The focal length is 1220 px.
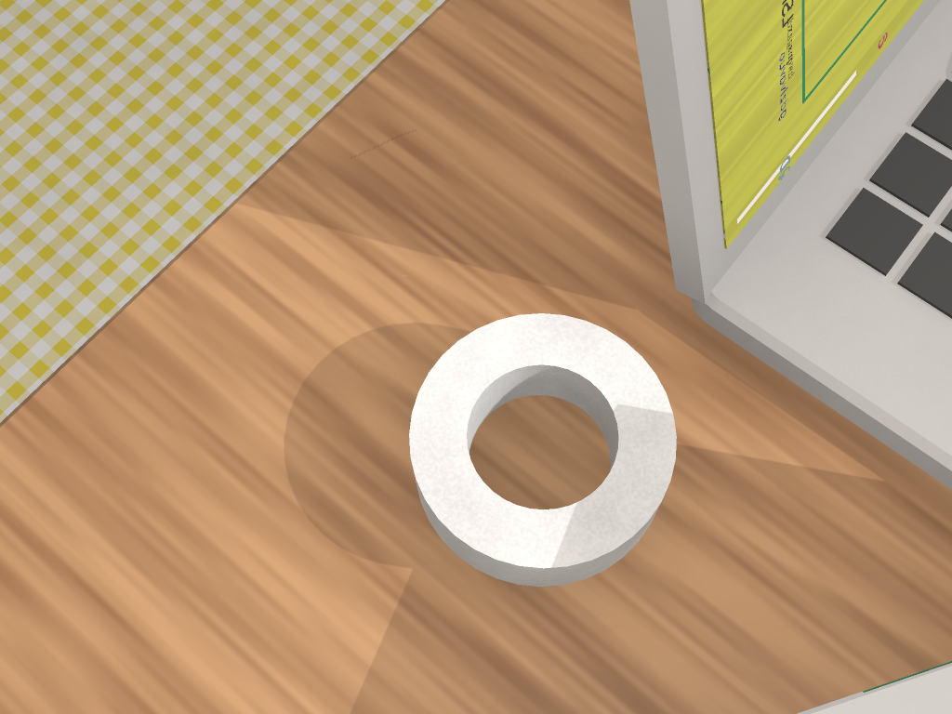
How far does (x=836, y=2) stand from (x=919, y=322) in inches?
2.87

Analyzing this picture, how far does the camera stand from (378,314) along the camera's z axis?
11.35 inches

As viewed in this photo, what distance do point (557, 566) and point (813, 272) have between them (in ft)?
0.301

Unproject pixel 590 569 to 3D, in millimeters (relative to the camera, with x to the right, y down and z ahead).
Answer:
(24, 45, 256)

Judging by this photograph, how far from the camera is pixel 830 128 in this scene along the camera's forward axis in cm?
28.7

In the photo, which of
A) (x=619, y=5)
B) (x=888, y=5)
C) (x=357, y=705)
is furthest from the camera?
(x=619, y=5)

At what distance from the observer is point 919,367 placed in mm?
268

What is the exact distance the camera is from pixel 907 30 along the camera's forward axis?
297 mm

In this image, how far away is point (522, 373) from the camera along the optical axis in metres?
0.265

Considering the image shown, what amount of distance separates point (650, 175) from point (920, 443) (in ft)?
0.299

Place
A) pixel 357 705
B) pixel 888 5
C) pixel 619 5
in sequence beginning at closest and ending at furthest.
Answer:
pixel 357 705, pixel 888 5, pixel 619 5

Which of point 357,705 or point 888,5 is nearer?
point 357,705

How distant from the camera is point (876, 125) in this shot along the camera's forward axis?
0.292 m

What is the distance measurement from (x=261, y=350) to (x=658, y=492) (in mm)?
99

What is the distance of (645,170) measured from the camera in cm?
30.2

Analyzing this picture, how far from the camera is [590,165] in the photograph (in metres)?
0.302

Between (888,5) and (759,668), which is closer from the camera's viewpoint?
(759,668)

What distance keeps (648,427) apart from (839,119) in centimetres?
9.3

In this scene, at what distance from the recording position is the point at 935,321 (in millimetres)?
272

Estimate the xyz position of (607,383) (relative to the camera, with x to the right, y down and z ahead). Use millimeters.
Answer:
(28, 6, 261)

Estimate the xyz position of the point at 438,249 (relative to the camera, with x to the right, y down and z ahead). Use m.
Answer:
(-0.009, -0.026, 0.294)

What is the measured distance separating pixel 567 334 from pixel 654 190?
2.18 inches
